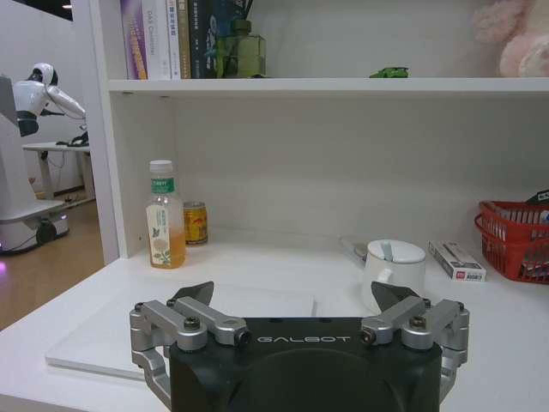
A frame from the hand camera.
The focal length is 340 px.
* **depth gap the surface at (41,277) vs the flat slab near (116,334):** 1.745 m
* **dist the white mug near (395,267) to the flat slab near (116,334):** 0.385 m
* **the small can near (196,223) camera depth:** 0.743 m
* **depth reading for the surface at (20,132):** 2.460 m
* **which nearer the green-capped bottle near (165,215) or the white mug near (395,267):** The white mug
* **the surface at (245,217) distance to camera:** 0.876 m
